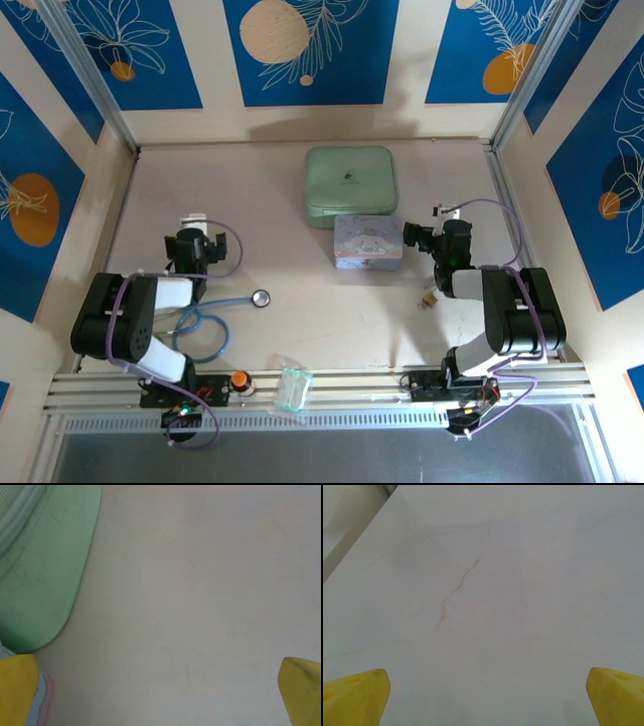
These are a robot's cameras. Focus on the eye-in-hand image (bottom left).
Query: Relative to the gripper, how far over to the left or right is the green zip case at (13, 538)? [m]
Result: It comes to 0.080 m to the left.
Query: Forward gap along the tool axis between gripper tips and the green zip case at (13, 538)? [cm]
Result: I'd say 6.0 cm.
